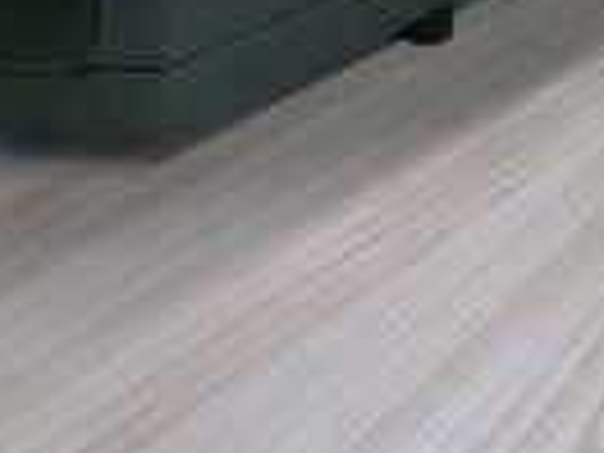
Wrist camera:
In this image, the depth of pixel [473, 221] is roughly 23.7 centimetres.
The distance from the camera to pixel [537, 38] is 30.7 centimetres.
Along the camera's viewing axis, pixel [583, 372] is 20.1 centimetres out.
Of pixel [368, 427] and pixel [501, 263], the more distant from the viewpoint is pixel [501, 263].
